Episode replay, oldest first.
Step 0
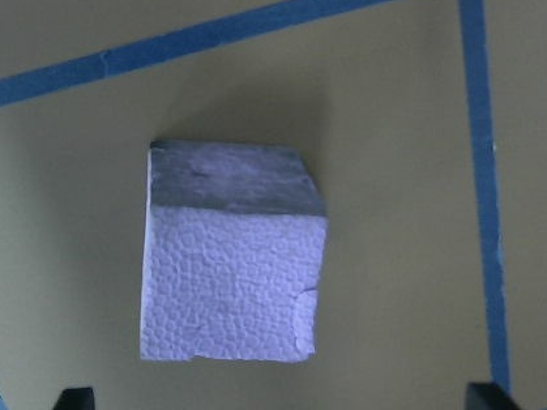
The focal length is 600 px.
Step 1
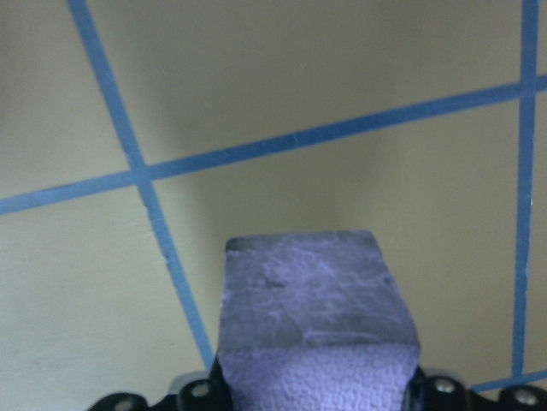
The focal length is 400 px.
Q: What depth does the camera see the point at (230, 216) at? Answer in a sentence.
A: The point at (230, 216) appears at a camera distance of 0.276m.
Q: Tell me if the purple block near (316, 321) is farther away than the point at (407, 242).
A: no
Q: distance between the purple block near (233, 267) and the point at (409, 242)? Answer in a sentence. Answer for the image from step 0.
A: The distance from the purple block near (233, 267) to the point at (409, 242) is 0.109m.
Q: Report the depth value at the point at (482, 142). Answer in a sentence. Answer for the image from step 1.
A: The distance between the camera and the point at (482, 142) comes out to 0.264m.
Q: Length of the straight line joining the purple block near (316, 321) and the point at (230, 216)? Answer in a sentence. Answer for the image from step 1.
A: The real-world distance between the purple block near (316, 321) and the point at (230, 216) is approximately 0.162m.
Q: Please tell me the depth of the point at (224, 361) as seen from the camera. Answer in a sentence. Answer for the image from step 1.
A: The point at (224, 361) lies at roughly 0.116m from the camera.
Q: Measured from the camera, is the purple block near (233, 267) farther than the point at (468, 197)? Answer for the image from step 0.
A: no
